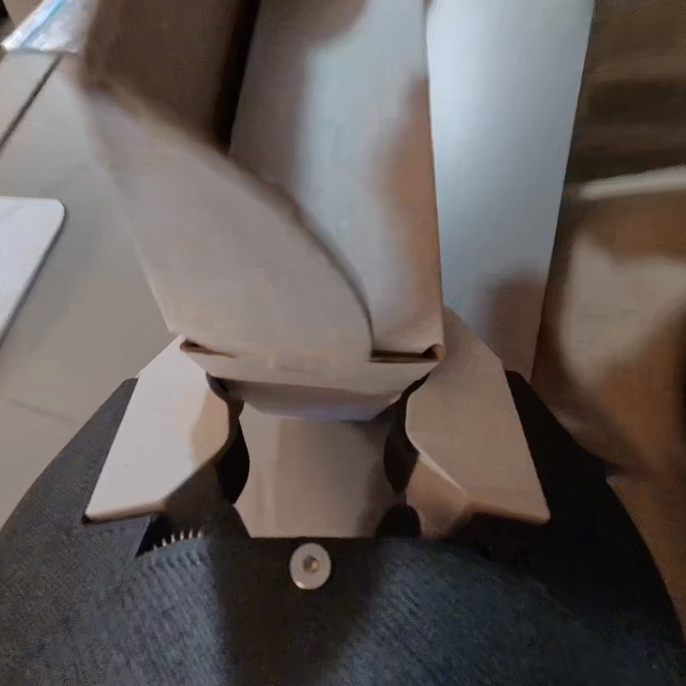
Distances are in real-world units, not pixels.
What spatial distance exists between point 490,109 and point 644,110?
112.5cm

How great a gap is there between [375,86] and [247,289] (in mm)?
70

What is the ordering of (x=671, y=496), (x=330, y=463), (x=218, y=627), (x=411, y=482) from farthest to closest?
(x=671, y=496) > (x=330, y=463) > (x=411, y=482) > (x=218, y=627)

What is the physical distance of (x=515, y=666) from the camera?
45 millimetres

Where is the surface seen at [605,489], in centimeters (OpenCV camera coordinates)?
(4.8, 2.7, 7.0)

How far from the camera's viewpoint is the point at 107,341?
23.2 cm

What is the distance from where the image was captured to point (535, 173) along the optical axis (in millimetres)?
185

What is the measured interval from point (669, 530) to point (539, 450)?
0.589ft

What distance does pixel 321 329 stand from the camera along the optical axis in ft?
0.221

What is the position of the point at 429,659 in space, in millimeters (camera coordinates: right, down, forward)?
(10, 38, 44)

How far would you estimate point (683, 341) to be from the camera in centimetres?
20.7

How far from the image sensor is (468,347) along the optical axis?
0.340 ft

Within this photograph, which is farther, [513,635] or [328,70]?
[328,70]

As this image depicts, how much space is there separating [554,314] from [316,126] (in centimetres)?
21.4

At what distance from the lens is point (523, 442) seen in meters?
0.078

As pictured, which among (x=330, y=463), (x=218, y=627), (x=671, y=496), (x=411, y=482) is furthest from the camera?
(x=671, y=496)

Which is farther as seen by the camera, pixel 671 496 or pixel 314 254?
pixel 671 496

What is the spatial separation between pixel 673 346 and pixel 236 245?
0.252 metres

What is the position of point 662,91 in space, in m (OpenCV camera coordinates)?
(0.829, -0.664, 0.954)

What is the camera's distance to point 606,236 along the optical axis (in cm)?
24.3

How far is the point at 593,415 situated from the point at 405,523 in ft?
0.692

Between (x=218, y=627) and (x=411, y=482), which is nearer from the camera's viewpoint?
(x=218, y=627)

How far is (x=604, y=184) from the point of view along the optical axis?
279 millimetres
